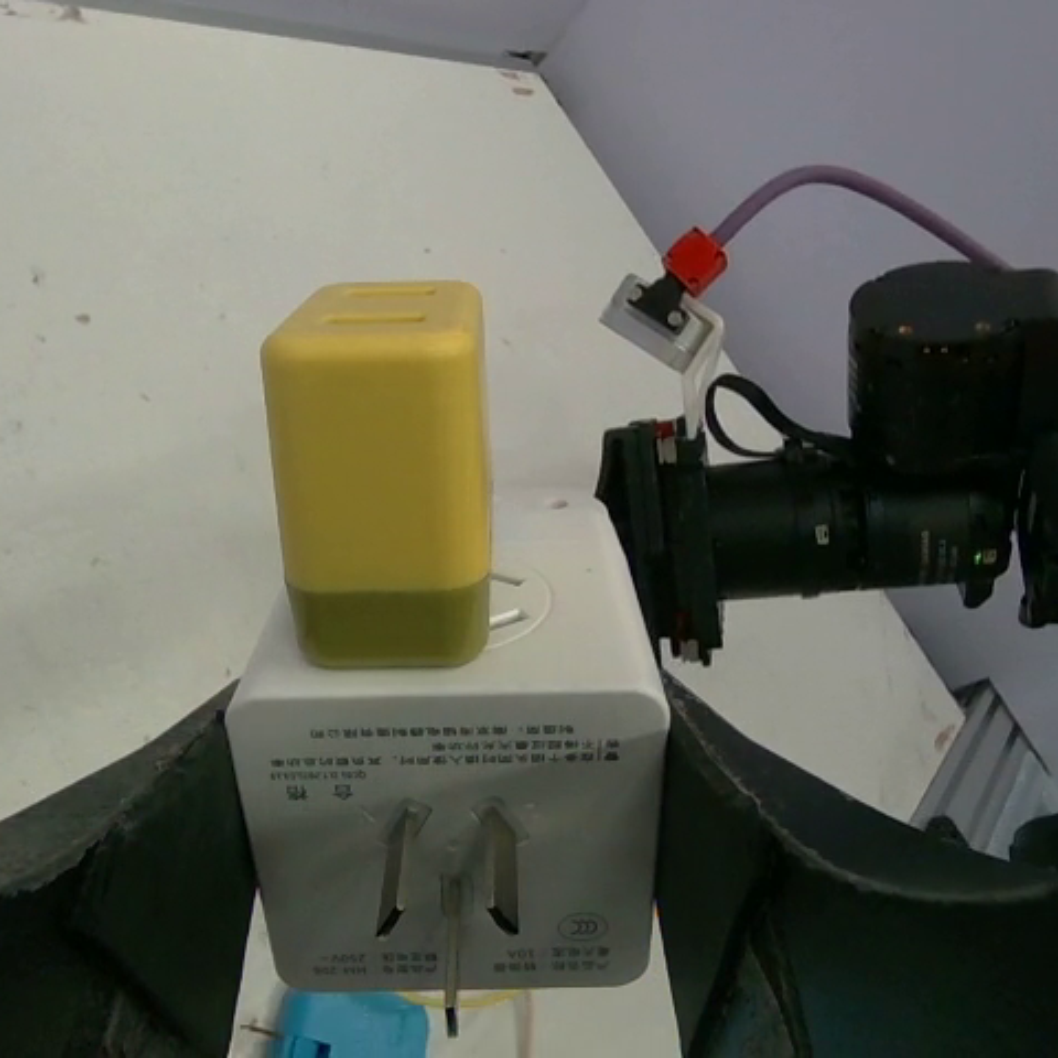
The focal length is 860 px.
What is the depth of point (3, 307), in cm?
37.8
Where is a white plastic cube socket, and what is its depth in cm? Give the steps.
Pixel: (543, 732)
Edges: (232, 743), (664, 743)
Span in the image = 664 - 232 = 432 px
Real span: about 5.7 cm
Depth = focal length * real span / span in the image = 860 * 5.7 / 432 = 11.3 cm
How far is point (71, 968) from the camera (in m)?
0.074
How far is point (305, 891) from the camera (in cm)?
12.1
